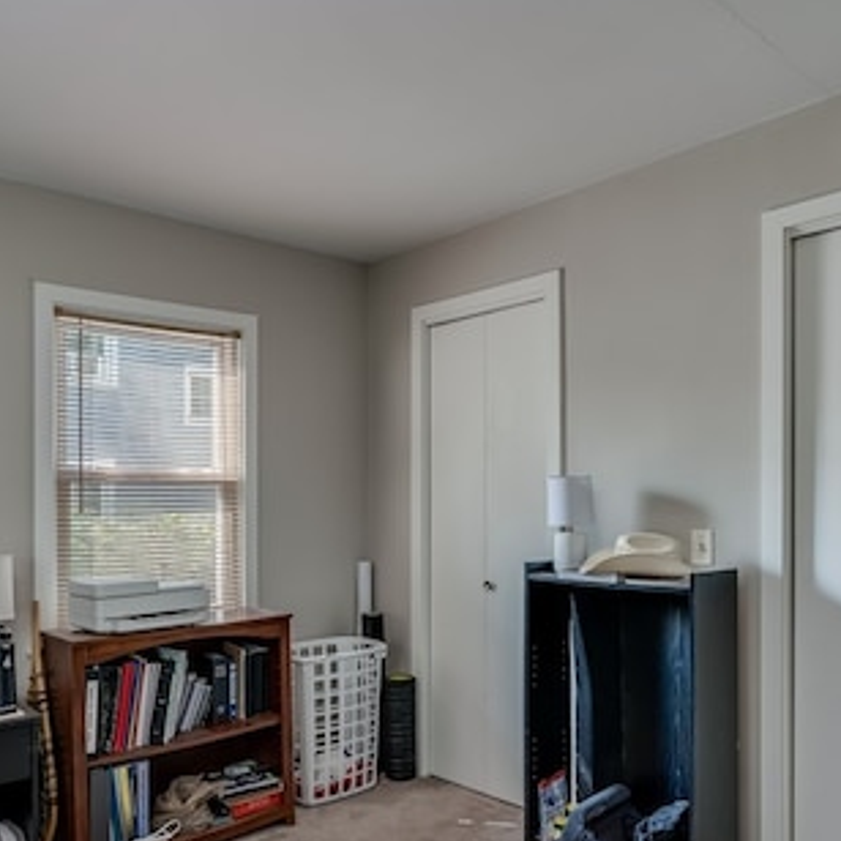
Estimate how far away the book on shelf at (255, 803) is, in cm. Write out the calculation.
Opposite edges: (226, 807), (285, 789)
True size ≈ 24.2 cm
Apparent size = √((285 - 226)² + (807 - 789)²) = 62 px
Focal length ≈ 820 px
Depth = focal length · true size / apparent size = 820 · 24.2 / 62 = 320.1 cm
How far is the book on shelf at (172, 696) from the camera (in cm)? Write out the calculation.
Opposite edges: (172, 648), (169, 741)
True size ≈ 35.1 cm
Apparent size = √((172 - 169)² + (741 - 648)²) = 93 px
Depth = focal length · true size / apparent size = 820 · 35.1 / 93 = 309.5 cm
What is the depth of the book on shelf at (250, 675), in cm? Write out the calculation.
Opposite edges: (244, 642), (257, 714)
True size ≈ 29.4 cm
Apparent size = √((257 - 244)² + (714 - 642)²) = 73 px
Depth = focal length · true size / apparent size = 820 · 29.4 / 73 = 330.2 cm
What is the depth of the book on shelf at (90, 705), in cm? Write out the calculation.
Opposite edges: (92, 667), (90, 754)
True size ≈ 30.4 cm
Apparent size = √((92 - 90)² + (754 - 667)²) = 87 px
Depth = focal length · true size / apparent size = 820 · 30.4 / 87 = 286.5 cm
